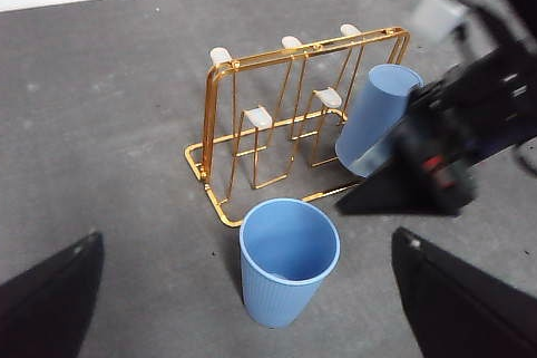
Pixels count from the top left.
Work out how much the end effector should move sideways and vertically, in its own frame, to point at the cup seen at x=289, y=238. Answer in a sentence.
The in-plane displacement from the gripper axis to the cup seen at x=289, y=238 amounts to 1.5 inches right and 6.9 inches down.
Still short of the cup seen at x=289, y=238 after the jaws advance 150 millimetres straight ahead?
Yes.
